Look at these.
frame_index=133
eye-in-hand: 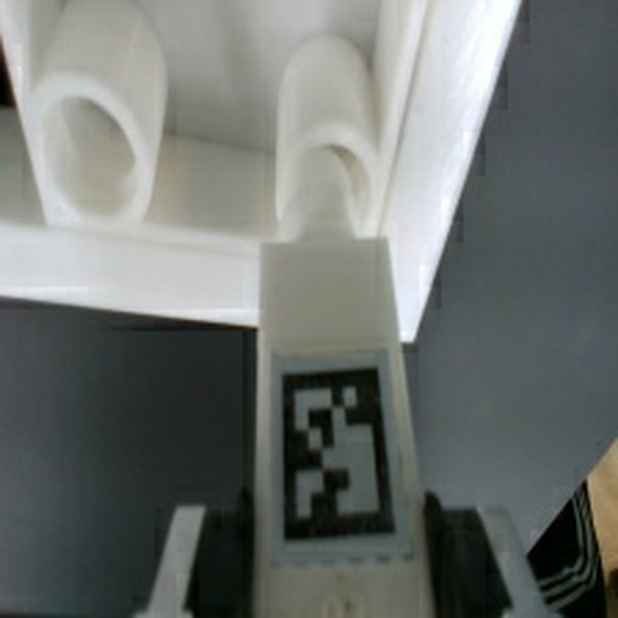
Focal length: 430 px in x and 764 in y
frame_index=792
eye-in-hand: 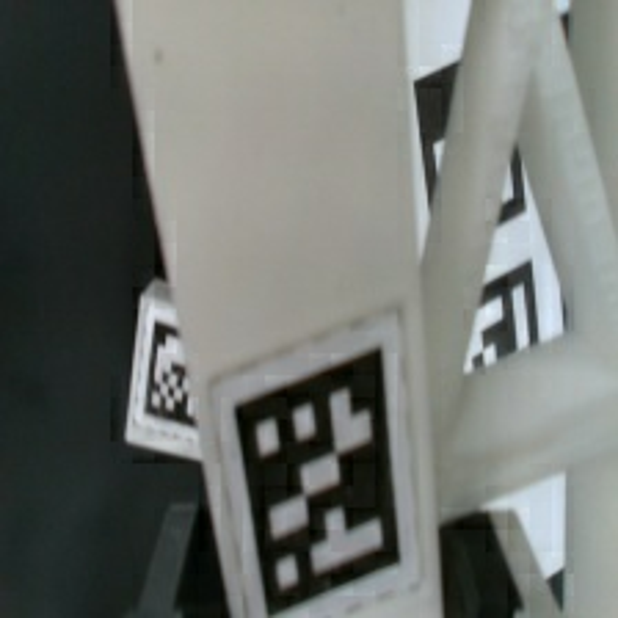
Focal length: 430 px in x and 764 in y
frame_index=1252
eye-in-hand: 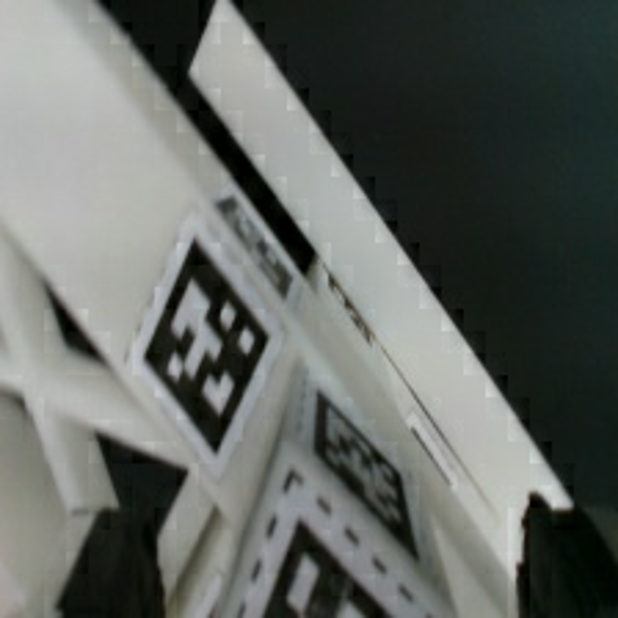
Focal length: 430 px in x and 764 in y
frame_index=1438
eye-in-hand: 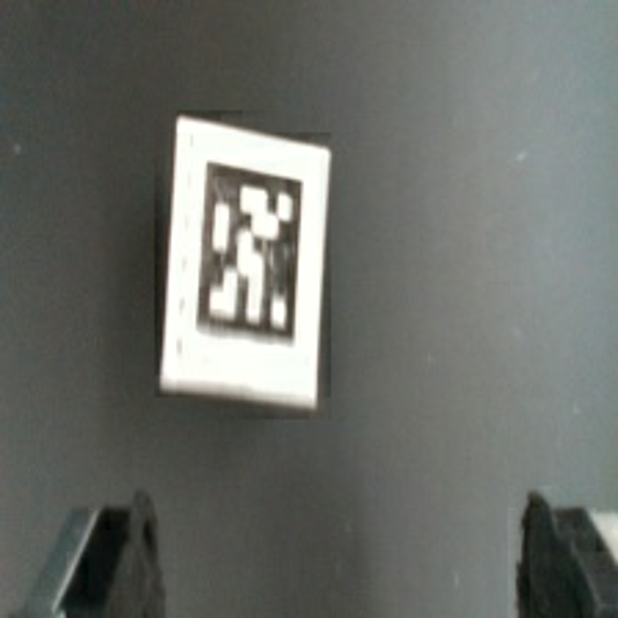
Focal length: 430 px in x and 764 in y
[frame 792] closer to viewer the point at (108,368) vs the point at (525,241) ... The point at (108,368).
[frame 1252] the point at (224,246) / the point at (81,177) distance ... 3 cm.
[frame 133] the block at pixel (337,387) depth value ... 8 cm.
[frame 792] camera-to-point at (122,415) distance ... 19 cm.
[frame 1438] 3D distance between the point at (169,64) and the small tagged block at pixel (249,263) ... 5 cm.
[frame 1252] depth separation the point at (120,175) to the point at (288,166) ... 6 cm.
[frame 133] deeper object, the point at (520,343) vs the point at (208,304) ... The point at (520,343).
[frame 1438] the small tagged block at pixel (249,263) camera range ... 9 cm.
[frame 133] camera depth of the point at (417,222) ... 14 cm.
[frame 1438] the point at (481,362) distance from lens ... 13 cm.
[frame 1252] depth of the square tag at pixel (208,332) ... 10 cm.
